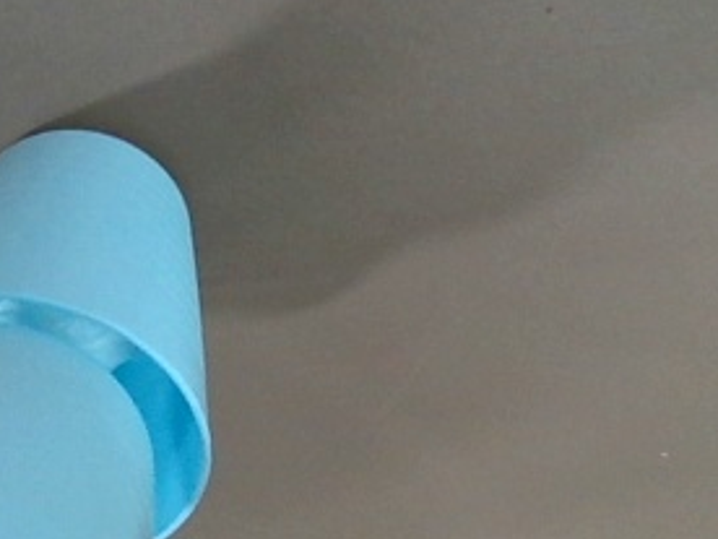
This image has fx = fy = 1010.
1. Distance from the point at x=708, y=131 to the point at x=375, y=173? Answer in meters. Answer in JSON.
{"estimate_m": 0.077}
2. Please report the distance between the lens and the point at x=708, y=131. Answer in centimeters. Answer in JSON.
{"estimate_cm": 24.5}
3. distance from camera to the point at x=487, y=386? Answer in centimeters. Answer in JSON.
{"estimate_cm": 28.6}
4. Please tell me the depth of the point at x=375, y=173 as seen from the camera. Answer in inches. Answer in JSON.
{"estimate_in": 9.7}
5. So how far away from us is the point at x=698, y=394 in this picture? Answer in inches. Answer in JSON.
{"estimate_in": 11.5}
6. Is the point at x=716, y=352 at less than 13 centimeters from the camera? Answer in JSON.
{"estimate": false}
